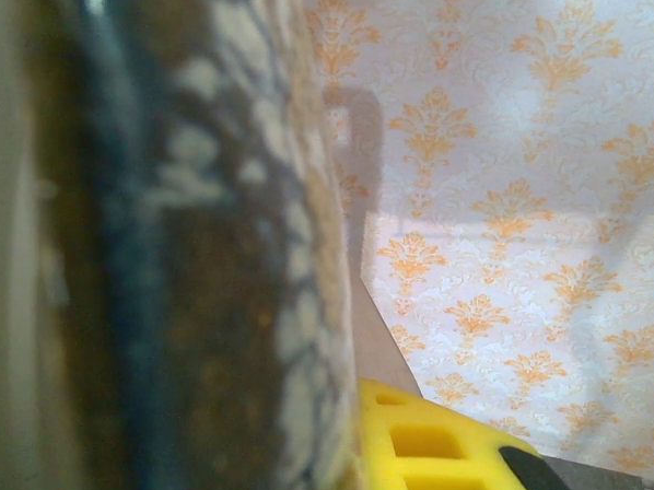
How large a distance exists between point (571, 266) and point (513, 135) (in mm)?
130

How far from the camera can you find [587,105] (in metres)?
0.267

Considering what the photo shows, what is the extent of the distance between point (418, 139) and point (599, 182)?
129 mm

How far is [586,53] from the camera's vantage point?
24.9cm

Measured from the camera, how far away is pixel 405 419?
0.073 meters

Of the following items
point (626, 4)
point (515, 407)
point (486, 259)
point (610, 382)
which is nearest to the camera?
point (626, 4)

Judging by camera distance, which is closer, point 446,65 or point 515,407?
point 446,65

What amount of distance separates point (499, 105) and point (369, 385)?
0.252m

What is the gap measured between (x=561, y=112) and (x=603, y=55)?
38 mm

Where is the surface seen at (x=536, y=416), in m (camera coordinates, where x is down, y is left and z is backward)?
(0.194, -0.237, -0.484)

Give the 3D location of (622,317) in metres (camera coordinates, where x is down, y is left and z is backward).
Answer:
(0.063, -0.256, -0.368)

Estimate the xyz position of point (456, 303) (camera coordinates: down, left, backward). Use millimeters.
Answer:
(55, -122, -405)

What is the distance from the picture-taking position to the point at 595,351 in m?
0.400

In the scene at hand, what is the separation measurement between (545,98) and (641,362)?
28.1 cm

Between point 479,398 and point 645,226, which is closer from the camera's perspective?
point 645,226

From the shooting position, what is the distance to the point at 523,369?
0.441m

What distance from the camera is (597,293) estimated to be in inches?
14.12

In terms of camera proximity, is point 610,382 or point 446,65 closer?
point 446,65

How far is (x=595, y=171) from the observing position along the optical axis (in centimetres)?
29.3

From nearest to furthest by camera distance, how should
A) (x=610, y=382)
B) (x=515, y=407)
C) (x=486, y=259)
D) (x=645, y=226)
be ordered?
(x=645, y=226) < (x=486, y=259) < (x=610, y=382) < (x=515, y=407)

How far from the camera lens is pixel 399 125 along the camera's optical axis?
12.06 inches

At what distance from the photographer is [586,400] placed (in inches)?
17.59

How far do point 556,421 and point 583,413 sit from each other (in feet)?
0.105
